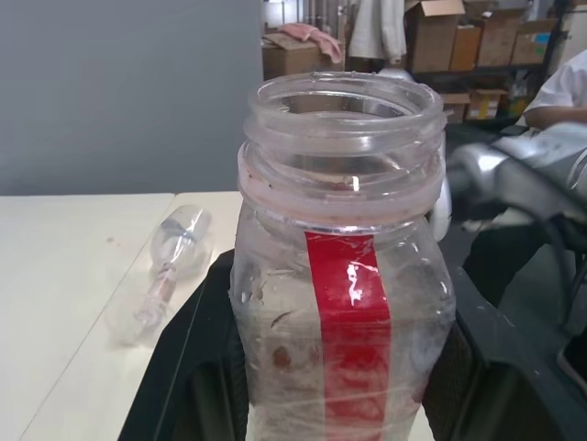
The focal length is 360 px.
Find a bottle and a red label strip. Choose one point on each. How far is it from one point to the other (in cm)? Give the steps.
Bottle: pixel (313, 353), depth ≈ 6.2 cm
Red label strip: pixel (365, 365), depth ≈ 6.2 cm
Offset across the image ≈ 0.9 cm
Depth offset = 6.2 - 6.2 = 0.0 cm
Total distance = sqrt(offset across the image^2 + depth offset^2) = sqrt(0.9^2 + 0.0^2) = 0.9 cm
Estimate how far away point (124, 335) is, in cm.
34.4
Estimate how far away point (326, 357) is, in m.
0.062
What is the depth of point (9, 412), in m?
0.280
